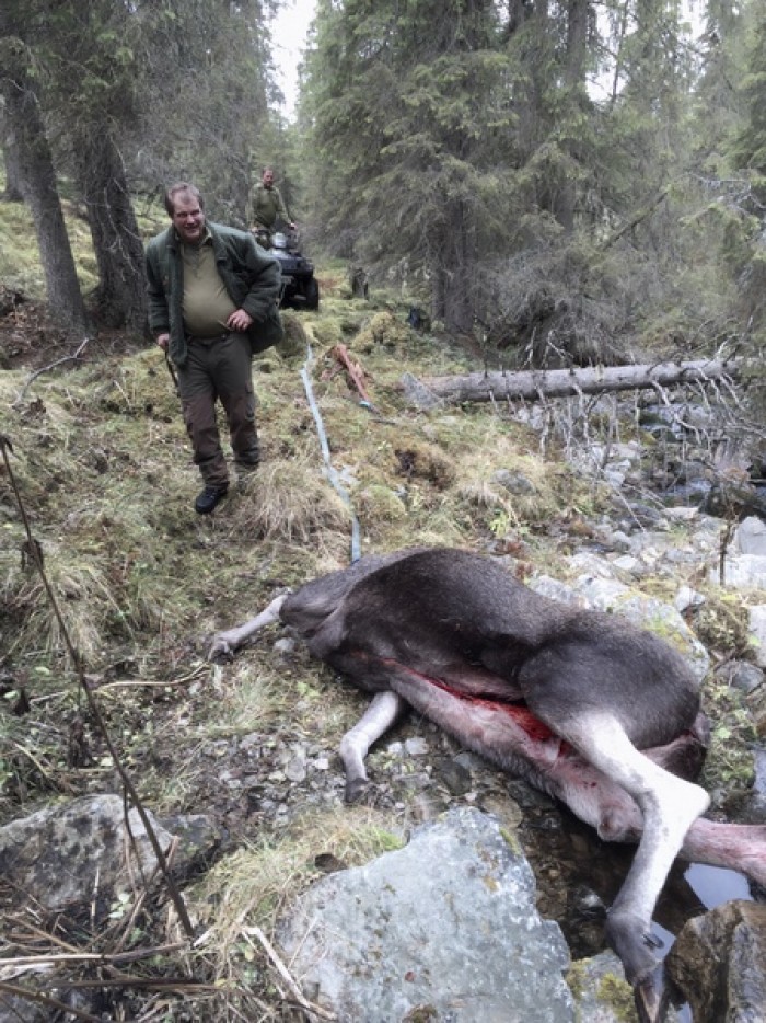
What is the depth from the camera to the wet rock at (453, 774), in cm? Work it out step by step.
Edge pixels: (440, 758), (469, 792)
Actual size across the line of sight ≈ 21.0 cm
Size in pixels = √((469 − 440)² + (792 − 758)²) = 45 px
Focal length ≈ 640 px
Depth = focal length × actual size ÷ size in pixels = 640 × 21.0 ÷ 45 = 298.7 cm
